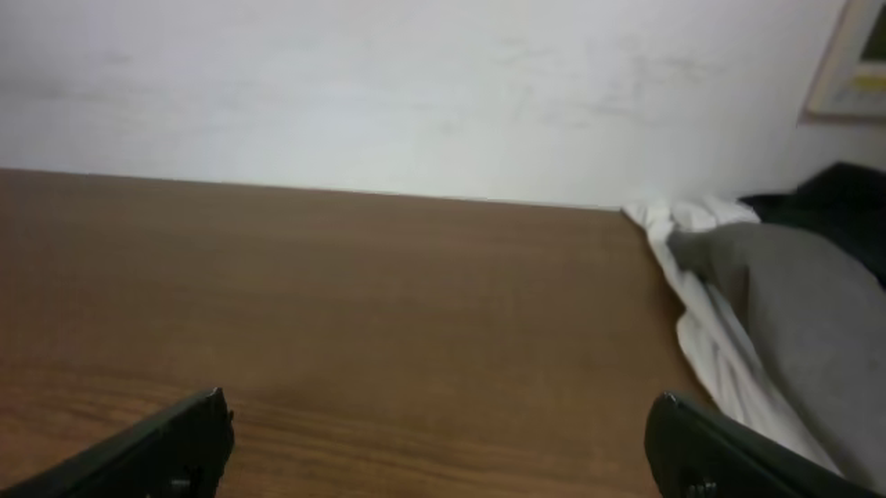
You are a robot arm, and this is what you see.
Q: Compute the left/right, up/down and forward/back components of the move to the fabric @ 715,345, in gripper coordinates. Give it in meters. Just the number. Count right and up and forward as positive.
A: [0.206, -0.135, 0.205]
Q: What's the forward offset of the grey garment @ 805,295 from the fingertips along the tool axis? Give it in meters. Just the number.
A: 0.196
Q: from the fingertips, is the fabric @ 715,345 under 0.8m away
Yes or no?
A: yes
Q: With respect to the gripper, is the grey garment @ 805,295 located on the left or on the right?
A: right
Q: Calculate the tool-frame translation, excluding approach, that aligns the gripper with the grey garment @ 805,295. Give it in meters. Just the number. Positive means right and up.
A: [0.251, -0.086]
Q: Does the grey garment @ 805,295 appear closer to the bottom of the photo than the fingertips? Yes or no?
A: no
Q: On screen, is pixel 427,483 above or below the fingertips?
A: below
